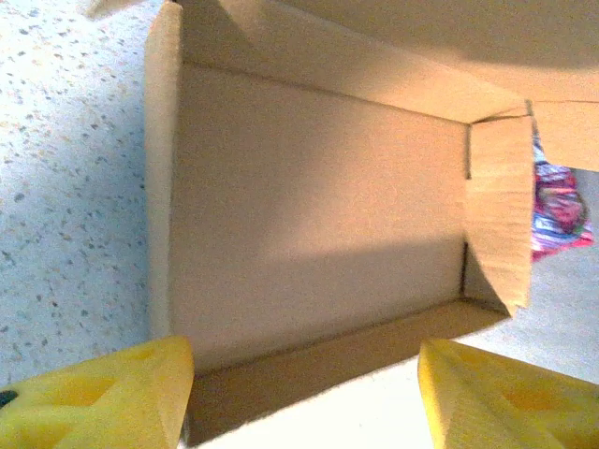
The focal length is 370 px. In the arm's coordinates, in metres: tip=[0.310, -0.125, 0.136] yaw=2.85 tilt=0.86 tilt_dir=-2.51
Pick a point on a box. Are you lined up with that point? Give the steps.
Box: at (340, 145)
Going straight down, the gripper lands at: (179, 323)
Gap right in the picture ≈ 0.090 m
Gap up in the picture ≈ 0.108 m
Picture right, in the arm's axes = (cos(yaw), sin(yaw)) = (cos(2.85), sin(2.85)) = (-0.958, 0.287)
Picture up, in the arm's axes = (-sin(yaw), cos(yaw)) = (-0.287, -0.958)
Move = gap right × picture right + gap up × picture up = 0.090 × (-0.958, 0.287) + 0.108 × (-0.287, -0.958) = (-0.117, -0.078) m
New position = tip + move = (0.310, -0.125) + (-0.117, -0.078) = (0.193, -0.203) m
Distance to move = √((-0.117)² + (-0.078)²) = 0.141 m
Lined up (within 0.02 m)? 0.141 ≥ 0.02, so no
